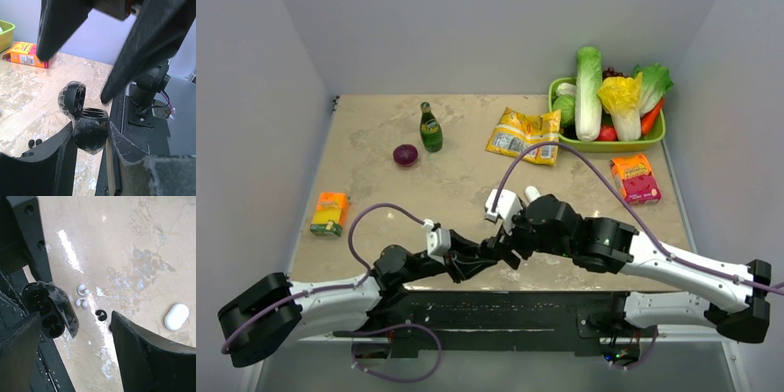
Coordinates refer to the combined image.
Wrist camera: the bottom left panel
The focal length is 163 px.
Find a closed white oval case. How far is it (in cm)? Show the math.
Location: (176, 316)
Edges: (168, 329), (185, 305)
Span in pixels = √((185 - 168)² + (329 - 305)²) = 29 px
Real span ≈ 6.7 cm
Distance from the camera = focal length × real span / span in pixels = 163 × 6.7 / 29 = 37.7 cm
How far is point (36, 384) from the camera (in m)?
0.343
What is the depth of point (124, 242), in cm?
39.4
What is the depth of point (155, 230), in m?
0.404
